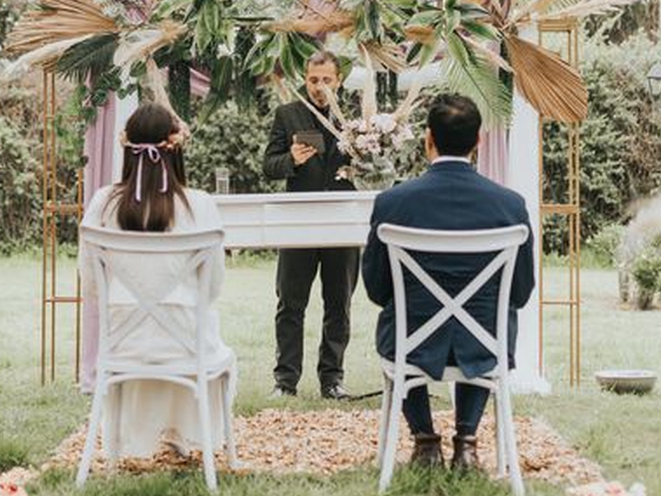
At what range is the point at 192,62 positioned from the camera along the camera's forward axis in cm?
527

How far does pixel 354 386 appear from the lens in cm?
608

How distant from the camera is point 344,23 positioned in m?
5.00

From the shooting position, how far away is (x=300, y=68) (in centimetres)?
520

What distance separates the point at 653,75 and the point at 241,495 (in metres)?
10.4

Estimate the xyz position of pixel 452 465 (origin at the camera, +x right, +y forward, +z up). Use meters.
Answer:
(0.47, 3.95, -0.83)

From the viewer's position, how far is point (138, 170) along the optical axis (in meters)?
3.95

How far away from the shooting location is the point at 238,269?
12920 mm

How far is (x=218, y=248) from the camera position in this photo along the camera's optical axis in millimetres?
3717

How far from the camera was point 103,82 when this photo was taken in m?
5.21

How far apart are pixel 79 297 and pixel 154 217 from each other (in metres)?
1.80

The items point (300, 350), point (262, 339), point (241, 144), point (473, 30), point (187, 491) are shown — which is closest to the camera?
point (187, 491)

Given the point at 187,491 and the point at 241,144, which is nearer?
the point at 187,491

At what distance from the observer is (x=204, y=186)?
1317cm

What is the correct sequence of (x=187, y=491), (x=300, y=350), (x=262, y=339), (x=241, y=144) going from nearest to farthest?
(x=187, y=491)
(x=300, y=350)
(x=262, y=339)
(x=241, y=144)

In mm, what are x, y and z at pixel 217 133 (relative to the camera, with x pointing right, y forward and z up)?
(-1444, 12909, 1455)

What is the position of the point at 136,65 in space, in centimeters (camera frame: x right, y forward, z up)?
(-99, 514, 93)

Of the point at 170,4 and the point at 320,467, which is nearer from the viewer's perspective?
the point at 320,467

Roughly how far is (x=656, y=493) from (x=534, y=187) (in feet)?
8.12

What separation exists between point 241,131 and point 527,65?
8.16m

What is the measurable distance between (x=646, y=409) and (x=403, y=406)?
1830 millimetres

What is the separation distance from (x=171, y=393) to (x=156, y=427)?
14cm

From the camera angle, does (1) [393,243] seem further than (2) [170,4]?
No
